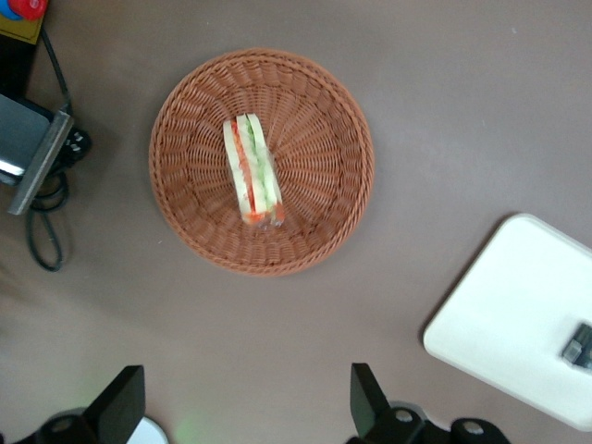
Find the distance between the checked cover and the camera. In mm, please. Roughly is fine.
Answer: This image doesn't seem to have a checked cover in it.
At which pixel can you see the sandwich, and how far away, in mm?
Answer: [252, 170], 426 mm
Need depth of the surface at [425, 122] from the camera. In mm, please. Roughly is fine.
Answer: ~500 mm
